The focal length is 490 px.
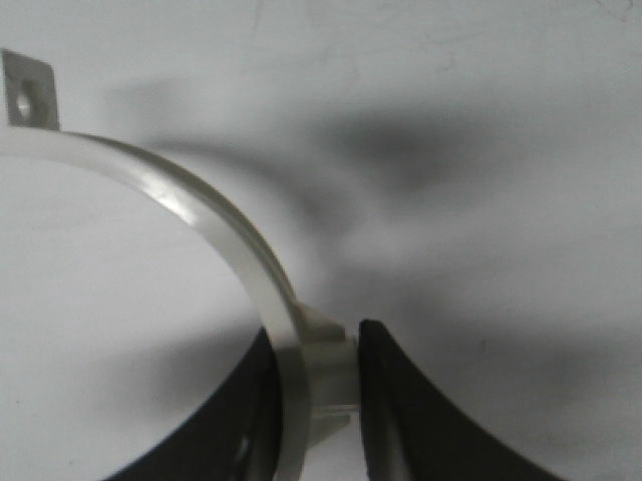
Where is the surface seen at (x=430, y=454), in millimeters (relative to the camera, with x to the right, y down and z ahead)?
(15, 29, 65)

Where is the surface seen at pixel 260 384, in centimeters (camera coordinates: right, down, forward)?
(-1.0, 2.7, 8.6)

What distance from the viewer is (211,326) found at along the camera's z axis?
0.532ft

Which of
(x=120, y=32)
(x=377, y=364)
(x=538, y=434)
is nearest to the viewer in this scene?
(x=377, y=364)

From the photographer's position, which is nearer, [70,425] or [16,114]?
[16,114]

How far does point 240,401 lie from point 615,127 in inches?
6.21

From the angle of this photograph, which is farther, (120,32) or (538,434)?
(538,434)

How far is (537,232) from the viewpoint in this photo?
170 mm

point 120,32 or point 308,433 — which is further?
point 120,32

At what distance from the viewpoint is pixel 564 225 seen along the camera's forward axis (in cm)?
17.1

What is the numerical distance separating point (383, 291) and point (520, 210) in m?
0.05

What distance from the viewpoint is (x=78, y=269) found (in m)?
0.16

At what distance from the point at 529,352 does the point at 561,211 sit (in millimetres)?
50

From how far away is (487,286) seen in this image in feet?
0.56

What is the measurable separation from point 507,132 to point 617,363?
9.0cm

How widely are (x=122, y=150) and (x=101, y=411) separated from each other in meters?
0.10

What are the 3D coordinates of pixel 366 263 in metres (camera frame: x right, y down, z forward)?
(0.016, 0.012, 0.165)

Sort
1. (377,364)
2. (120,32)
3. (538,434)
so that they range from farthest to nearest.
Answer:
(538,434), (120,32), (377,364)

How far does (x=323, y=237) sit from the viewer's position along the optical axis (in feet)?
0.54

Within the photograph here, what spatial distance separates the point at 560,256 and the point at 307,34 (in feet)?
0.37

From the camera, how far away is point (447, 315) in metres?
0.17

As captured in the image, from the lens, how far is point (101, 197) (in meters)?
0.16

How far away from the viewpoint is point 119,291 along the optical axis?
159 millimetres
